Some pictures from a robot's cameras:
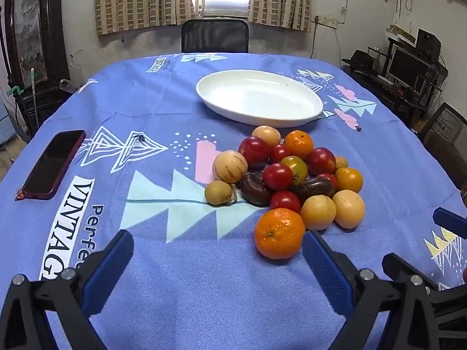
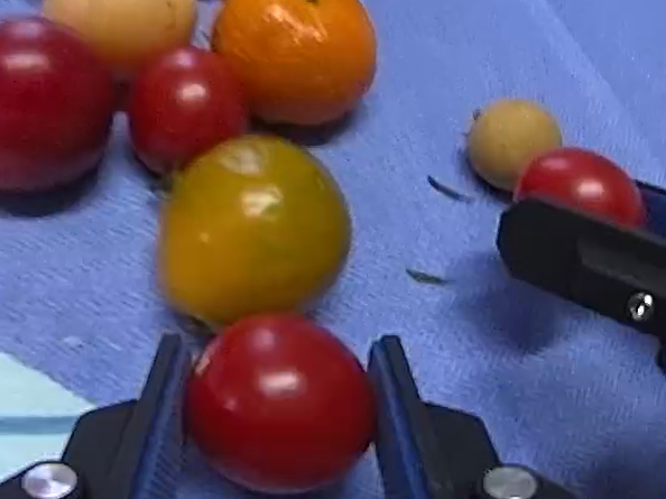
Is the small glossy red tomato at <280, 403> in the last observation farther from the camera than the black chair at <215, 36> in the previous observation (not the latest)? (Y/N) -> N
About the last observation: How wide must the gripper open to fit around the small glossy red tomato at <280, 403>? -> around 0.031 m
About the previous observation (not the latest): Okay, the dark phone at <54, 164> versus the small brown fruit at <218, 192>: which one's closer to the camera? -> the small brown fruit
